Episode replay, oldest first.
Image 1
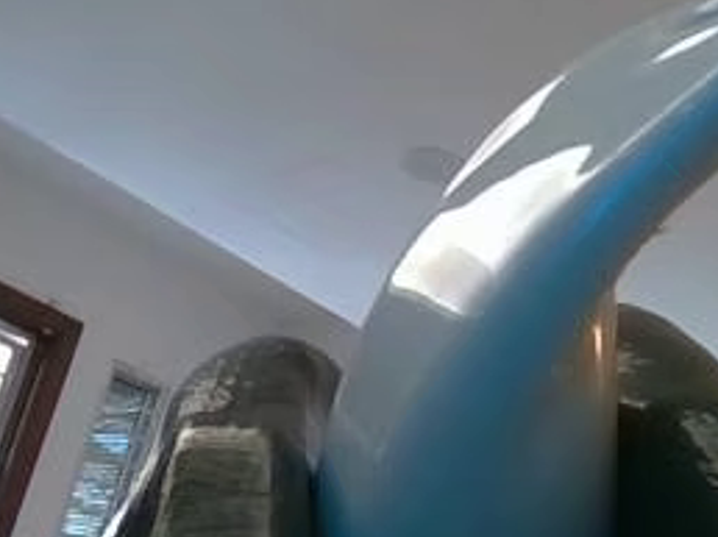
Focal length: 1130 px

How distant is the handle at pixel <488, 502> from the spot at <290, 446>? About 1.4cm.
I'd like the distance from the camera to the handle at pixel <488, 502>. About 6.5cm.
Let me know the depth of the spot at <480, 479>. About 6.5cm.
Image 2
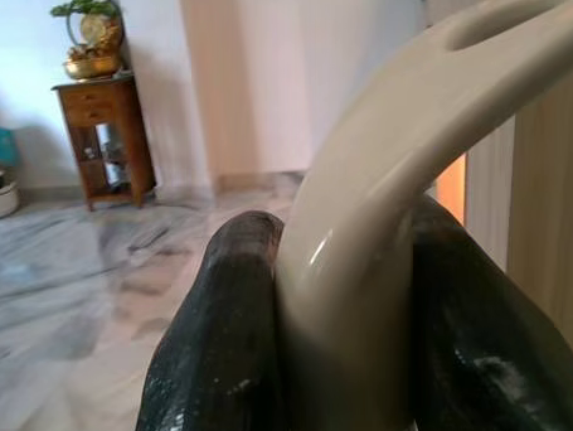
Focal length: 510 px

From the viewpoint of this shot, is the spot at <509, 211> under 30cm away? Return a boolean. False
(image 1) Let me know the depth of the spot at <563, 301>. About 6.4cm.
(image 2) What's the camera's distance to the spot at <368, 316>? About 6.3cm.
